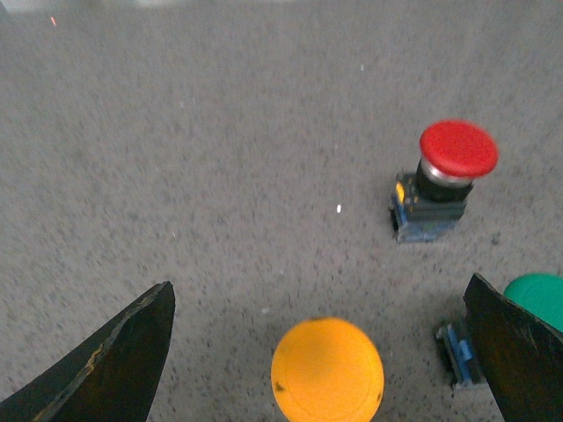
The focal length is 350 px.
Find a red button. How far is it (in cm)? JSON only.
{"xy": [456, 147], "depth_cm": 17.2}
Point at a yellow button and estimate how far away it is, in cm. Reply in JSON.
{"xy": [327, 367], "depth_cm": 11.6}
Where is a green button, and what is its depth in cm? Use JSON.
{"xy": [538, 292], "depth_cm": 13.4}
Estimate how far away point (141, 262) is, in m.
0.221
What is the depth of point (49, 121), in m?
0.303
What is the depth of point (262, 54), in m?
0.361
